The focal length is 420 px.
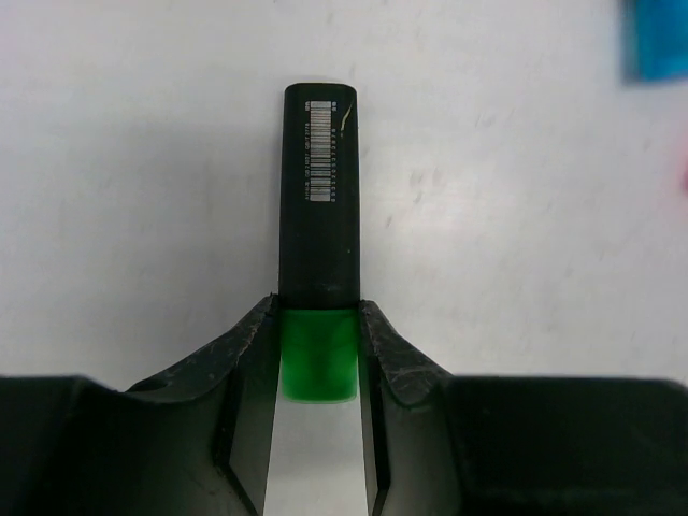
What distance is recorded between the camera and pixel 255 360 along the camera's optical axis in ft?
0.296

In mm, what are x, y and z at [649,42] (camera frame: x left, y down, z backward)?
(-106, -74, -141)

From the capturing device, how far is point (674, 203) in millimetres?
161

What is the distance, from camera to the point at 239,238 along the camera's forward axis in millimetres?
152

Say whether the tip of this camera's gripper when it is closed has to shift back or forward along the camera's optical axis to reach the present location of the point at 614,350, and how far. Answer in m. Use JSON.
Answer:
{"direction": "forward", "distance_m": 0.019}

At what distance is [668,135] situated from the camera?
157 millimetres

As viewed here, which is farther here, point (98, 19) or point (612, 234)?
point (612, 234)

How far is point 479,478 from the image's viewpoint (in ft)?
0.098

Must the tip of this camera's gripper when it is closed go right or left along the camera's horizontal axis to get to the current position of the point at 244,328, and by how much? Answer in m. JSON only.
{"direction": "left", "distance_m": 0.018}

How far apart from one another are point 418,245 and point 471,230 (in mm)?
21

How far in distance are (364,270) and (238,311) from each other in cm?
4.9

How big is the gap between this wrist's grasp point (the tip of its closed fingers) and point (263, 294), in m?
0.023

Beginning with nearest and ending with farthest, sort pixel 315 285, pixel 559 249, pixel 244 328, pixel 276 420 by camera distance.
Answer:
pixel 276 420 → pixel 244 328 → pixel 315 285 → pixel 559 249

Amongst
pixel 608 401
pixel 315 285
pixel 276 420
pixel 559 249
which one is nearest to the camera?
pixel 608 401

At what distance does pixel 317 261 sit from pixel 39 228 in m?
0.099

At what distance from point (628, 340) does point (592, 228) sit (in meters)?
0.049

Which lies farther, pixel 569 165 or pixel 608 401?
pixel 569 165

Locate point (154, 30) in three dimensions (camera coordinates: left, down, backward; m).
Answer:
(0.061, -0.078, -0.140)

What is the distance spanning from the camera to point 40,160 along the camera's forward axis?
0.470 feet

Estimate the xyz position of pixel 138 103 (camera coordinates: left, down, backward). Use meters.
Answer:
(0.068, -0.054, -0.143)

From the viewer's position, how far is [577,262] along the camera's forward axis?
162 mm

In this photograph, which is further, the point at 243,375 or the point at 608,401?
the point at 243,375

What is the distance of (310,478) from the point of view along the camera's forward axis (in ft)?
0.542

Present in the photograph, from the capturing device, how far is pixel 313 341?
13.3 centimetres

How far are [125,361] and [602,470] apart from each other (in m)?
0.160

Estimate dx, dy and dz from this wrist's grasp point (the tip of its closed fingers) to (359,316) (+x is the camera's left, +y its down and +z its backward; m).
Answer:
(-0.013, 0.001, 0.014)

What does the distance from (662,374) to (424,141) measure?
0.138 m
